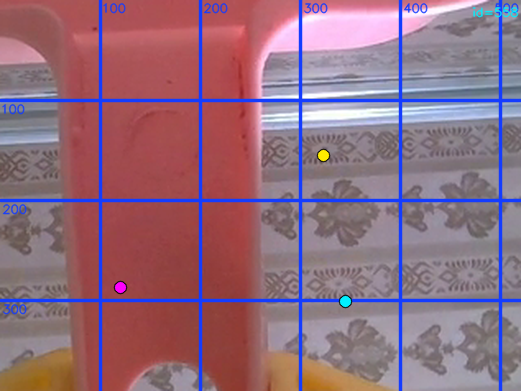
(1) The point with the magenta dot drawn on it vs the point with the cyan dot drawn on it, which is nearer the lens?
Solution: the point with the magenta dot drawn on it
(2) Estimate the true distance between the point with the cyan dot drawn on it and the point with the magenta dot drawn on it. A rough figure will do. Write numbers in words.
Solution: sixty-one centimetres
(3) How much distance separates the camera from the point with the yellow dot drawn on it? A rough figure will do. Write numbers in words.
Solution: sixty-nine centimetres
